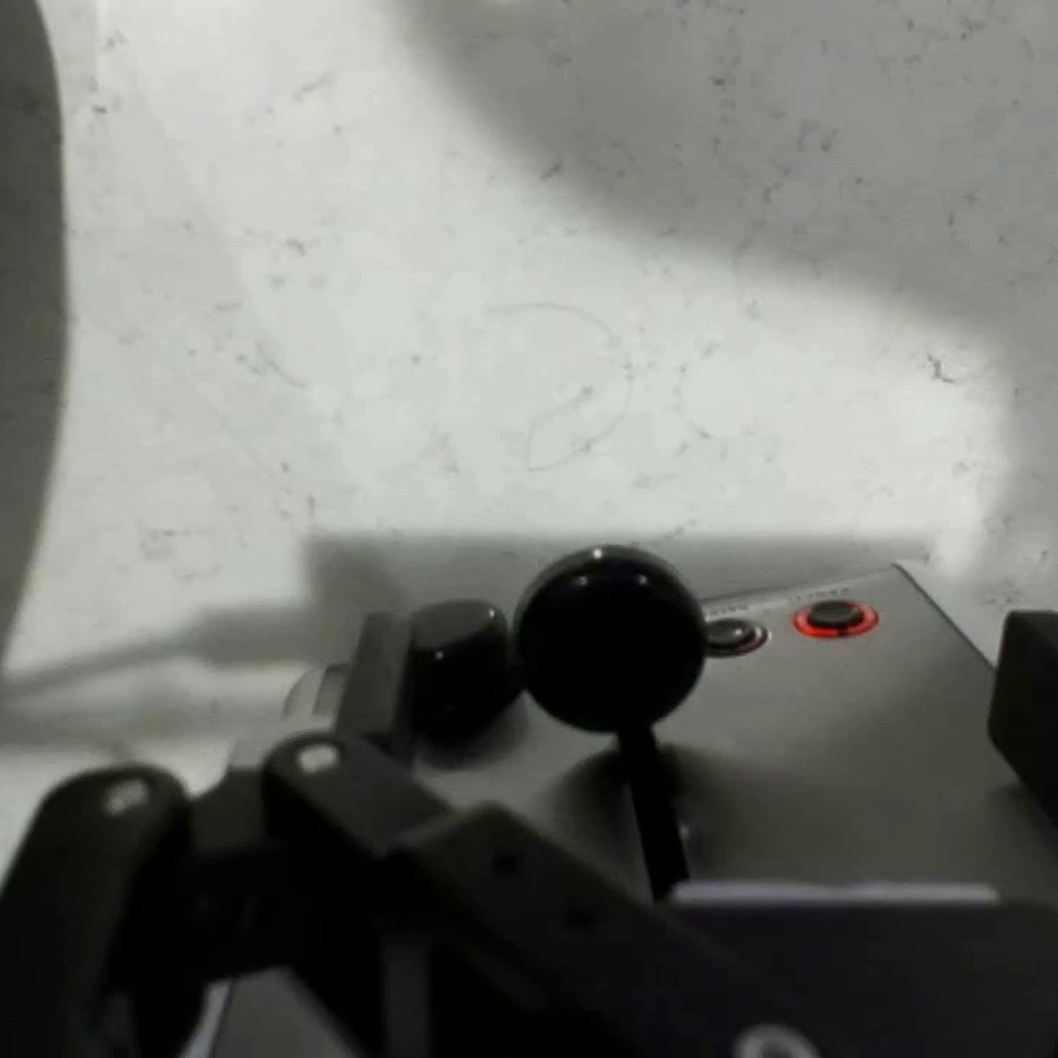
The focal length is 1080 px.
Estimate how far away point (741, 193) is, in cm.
23.3
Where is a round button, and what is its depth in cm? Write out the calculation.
Location: (833, 619)
Opposite edges: (794, 617), (877, 617)
Apparent span = 877 - 794 = 83 px
Physical span ~ 1.6 cm
Distance = focal length * physical span / apparent span = 1080 * 1.6 / 83 = 20.8 cm
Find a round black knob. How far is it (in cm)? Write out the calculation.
Location: (612, 622)
Opposite edges: (517, 656), (704, 622)
Apparent span = sqrt((704 - 517)**2 + (656 - 622)**2) = 190 px
Physical span ~ 3.0 cm
Distance = focal length * physical span / apparent span = 1080 * 3.0 / 190 = 17.1 cm
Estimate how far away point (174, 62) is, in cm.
22.1
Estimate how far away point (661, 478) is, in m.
0.256
